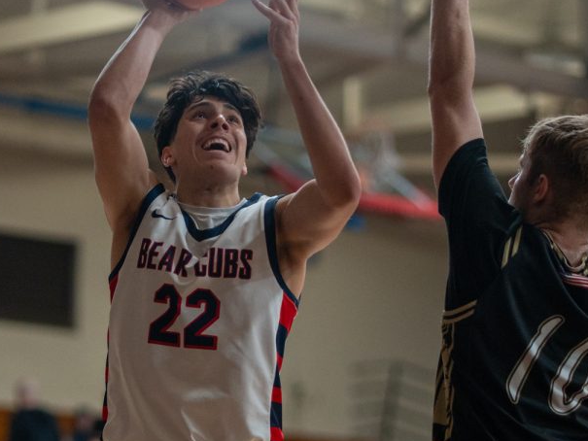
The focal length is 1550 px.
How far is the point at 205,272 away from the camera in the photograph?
520cm

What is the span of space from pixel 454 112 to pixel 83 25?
1539 centimetres

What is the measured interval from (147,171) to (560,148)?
1844 mm

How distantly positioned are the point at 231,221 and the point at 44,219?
1872 centimetres

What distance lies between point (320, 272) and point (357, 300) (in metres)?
0.94

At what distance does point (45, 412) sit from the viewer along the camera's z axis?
1959 centimetres

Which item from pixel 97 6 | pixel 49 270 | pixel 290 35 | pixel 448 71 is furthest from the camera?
pixel 49 270

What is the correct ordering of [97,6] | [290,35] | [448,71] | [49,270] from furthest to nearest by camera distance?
[49,270] > [97,6] > [290,35] > [448,71]

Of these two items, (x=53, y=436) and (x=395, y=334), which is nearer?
(x=53, y=436)

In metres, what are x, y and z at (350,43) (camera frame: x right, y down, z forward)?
(0.67, -2.11, 18.38)

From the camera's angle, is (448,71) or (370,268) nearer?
(448,71)

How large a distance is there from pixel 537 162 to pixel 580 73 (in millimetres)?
17628

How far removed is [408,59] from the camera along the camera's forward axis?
61.6ft

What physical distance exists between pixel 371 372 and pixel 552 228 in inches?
881

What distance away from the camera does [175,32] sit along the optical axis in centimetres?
2109

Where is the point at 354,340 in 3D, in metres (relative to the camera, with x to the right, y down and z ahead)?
(1.03, 2.05, 26.40)

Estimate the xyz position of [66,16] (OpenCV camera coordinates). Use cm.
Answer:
(-280, -253, 1937)

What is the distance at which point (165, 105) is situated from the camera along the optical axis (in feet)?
18.7

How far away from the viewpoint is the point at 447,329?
418 cm

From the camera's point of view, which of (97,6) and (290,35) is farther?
(97,6)

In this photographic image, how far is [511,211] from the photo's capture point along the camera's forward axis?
414 centimetres

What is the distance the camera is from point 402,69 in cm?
2258

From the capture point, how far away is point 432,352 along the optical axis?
2768cm
